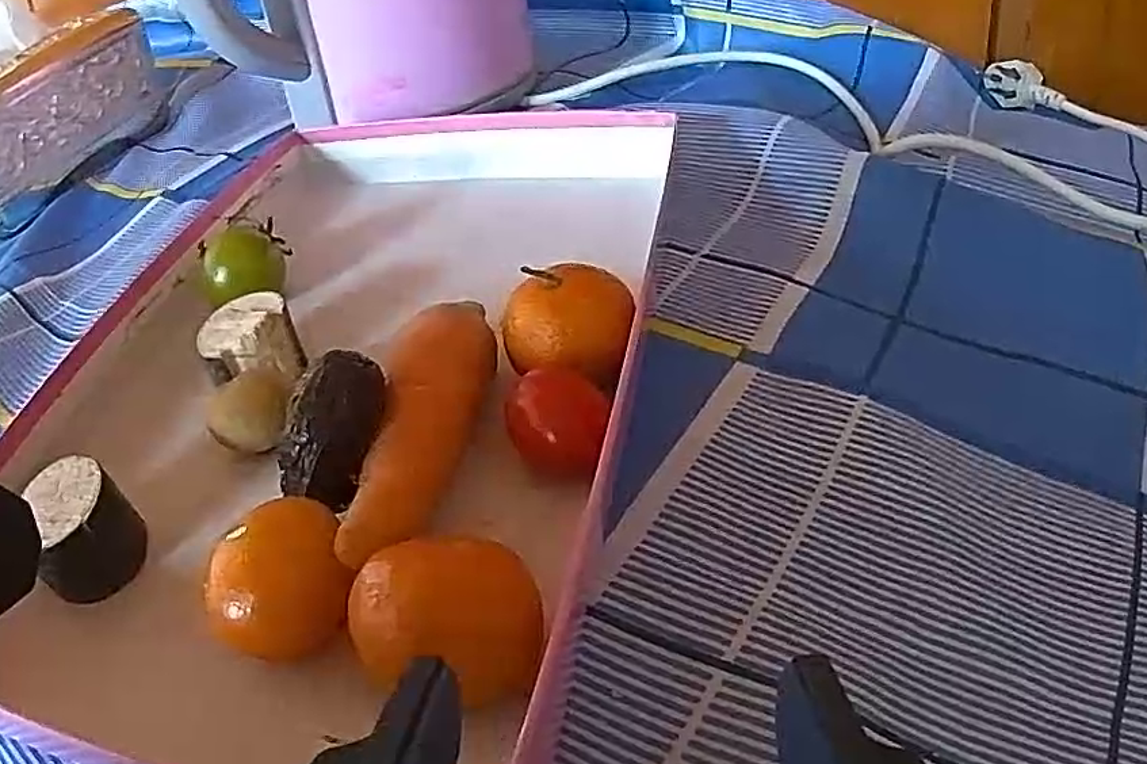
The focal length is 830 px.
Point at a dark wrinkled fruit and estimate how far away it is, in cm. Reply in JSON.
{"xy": [336, 407], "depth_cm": 19.4}
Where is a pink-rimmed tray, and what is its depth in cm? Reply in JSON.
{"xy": [397, 217], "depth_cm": 33.2}
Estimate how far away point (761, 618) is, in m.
0.188
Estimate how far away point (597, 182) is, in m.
0.336
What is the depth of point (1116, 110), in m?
0.402
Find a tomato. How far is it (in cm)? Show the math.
Location: (554, 407)
Edges: (544, 473), (565, 368)
Apparent size = √((565 − 544)² + (473 − 368)²) = 107 px
Physical size ≈ 2.7 cm
Distance from the camera = focal length × physical size ÷ apparent size = 830 × 2.7 ÷ 107 = 20.9 cm
